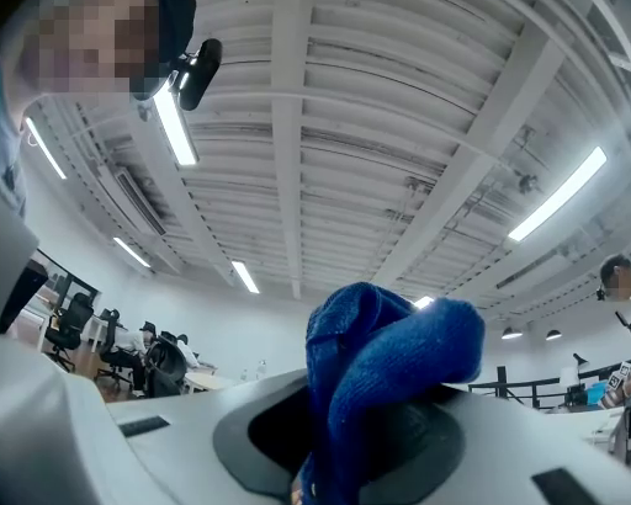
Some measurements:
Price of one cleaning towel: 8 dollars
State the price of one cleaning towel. 8 dollars
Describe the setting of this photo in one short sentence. It is an indoor office or workshop space with white walls, a white beamed ceiling and bright strip lights.
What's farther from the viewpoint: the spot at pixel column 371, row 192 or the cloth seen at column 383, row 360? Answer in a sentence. Of the spot at pixel column 371, row 192 and the cloth seen at column 383, row 360, the one farther from the camera is the spot at pixel column 371, row 192.
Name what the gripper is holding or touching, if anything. a blue cloth
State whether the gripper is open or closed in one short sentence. The gripper's jaws can't be seen clearly enough to tell whether it is open or closed.
